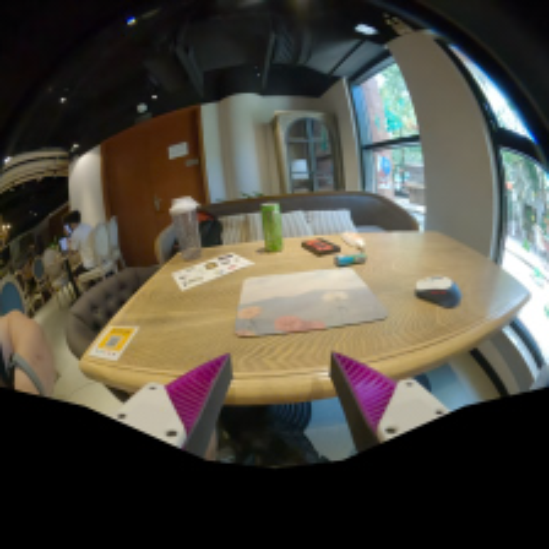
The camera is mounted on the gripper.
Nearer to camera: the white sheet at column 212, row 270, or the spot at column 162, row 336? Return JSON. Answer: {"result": "spot at column 162, row 336"}
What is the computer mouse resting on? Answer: Directly on the wooden table
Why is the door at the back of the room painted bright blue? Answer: The door at the back is actually brown, not bright blue.
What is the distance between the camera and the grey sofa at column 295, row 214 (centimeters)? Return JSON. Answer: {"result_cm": 155.5}
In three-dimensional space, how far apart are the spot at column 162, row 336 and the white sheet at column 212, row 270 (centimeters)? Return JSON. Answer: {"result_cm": 29.0}
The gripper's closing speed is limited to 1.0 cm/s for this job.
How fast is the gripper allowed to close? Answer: At most 1.0 cm/s
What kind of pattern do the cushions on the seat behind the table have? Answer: Stripes
